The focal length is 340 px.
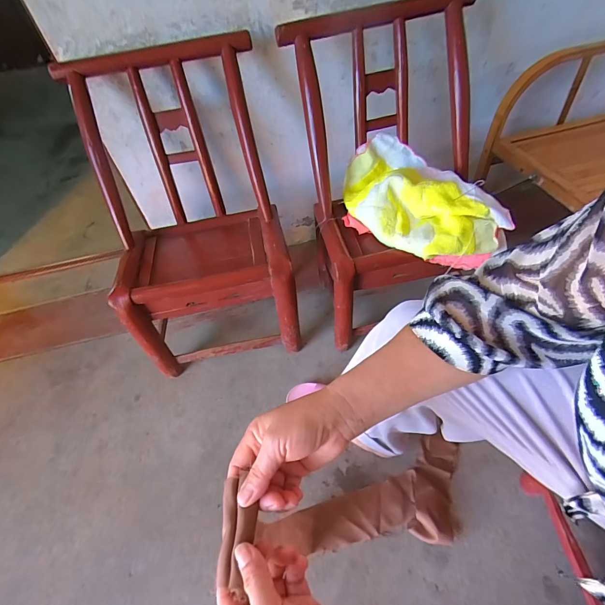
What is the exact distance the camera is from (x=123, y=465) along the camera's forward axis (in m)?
0.783

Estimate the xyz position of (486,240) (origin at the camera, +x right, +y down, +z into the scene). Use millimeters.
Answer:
(365, -123, 681)

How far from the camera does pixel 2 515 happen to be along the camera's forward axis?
0.746m

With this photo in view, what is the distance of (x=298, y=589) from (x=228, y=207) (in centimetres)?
90.9

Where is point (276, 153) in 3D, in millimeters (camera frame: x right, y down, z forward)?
(-70, -408, 934)

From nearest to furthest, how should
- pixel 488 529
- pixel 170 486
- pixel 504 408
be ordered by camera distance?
pixel 504 408 → pixel 488 529 → pixel 170 486

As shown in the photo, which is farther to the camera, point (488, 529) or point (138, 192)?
point (138, 192)

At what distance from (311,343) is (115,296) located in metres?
0.490

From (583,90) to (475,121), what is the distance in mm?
334

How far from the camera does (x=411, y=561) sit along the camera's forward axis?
63.0cm

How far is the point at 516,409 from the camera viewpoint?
0.371 m

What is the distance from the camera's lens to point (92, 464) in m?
0.792

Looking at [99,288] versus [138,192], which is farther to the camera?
[99,288]

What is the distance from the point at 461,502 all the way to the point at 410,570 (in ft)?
0.523

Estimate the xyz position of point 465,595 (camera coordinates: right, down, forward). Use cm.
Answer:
(28.2, 50.6, 59.4)

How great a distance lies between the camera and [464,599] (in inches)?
23.23

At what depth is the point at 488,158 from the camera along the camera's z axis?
1.000 metres

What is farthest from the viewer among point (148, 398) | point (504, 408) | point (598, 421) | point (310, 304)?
point (310, 304)

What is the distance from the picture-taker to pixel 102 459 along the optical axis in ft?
2.610

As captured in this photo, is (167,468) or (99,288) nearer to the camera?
(167,468)

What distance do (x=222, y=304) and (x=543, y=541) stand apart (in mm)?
770

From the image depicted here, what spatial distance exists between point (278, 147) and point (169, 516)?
0.918 meters

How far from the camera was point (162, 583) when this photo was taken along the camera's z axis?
65.0 centimetres
